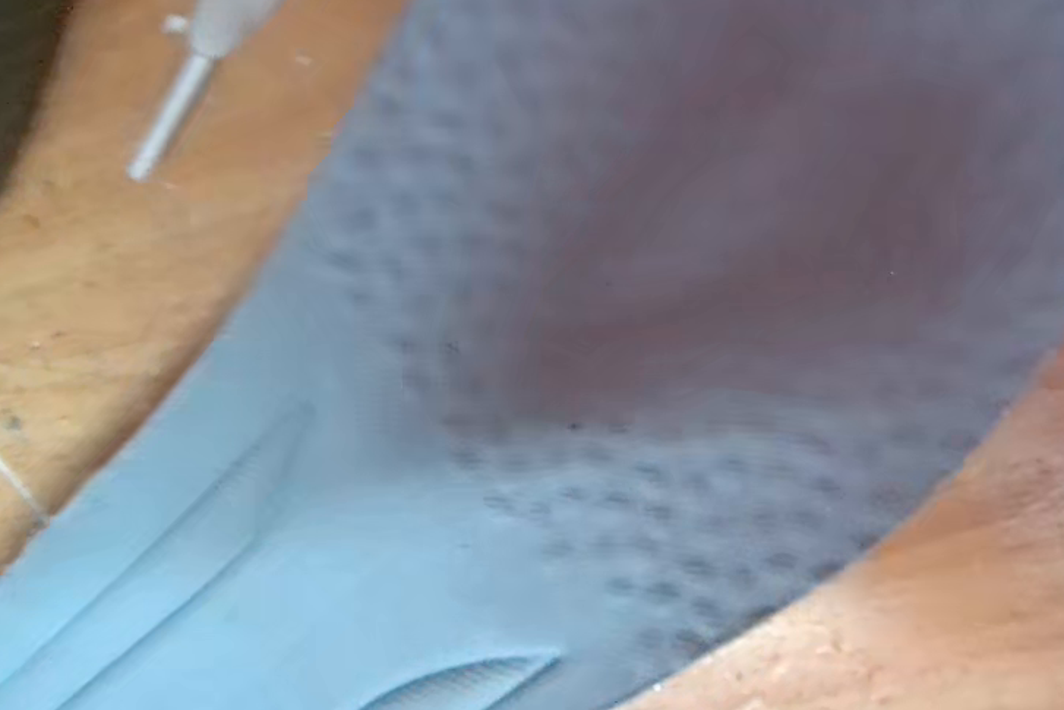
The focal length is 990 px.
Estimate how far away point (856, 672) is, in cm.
13.5
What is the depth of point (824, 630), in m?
0.135
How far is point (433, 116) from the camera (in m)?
0.124
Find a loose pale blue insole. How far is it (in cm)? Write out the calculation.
Location: (701, 138)
Opposite edges: (331, 148), (874, 545)
Apparent span = √((874 - 331)² + (545 - 148)²) = 673 px
Physical span ≈ 8.2 cm
Depth = focal length × physical span / apparent span = 990 × 8.2 / 673 = 12.1 cm
